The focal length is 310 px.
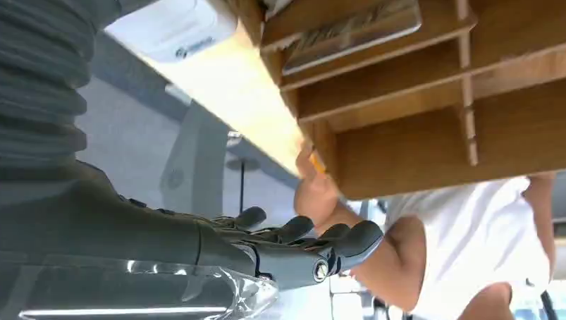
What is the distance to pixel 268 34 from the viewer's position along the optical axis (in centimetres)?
16.2

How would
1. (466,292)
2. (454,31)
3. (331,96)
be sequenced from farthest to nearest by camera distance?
(466,292) → (331,96) → (454,31)

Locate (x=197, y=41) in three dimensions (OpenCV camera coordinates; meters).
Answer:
(-0.063, -0.088, 0.225)

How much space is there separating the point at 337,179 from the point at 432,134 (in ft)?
0.252

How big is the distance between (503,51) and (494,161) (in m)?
0.079

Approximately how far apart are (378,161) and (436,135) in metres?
0.045

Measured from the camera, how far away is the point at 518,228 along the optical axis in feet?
2.275

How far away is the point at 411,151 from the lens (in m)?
0.224

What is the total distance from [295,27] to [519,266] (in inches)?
32.86

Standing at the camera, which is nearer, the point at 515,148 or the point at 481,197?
the point at 515,148

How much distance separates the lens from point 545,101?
195 millimetres

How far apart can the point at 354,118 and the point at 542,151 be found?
123 millimetres

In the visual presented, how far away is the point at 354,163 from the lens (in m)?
0.241

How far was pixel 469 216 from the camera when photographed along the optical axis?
2.221 ft

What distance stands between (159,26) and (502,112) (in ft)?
0.795

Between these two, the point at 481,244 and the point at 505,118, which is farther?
the point at 481,244

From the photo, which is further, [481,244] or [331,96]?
[481,244]

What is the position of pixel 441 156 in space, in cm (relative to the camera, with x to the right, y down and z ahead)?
(11.2, -0.2, 21.2)

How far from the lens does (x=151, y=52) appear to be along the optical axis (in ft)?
0.755

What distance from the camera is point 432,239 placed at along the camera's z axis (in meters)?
0.676

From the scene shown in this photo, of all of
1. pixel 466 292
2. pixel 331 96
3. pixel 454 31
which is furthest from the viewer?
pixel 466 292

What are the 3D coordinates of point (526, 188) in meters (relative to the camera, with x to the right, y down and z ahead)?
(0.611, 0.072, 0.744)

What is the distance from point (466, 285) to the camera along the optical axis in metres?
0.672
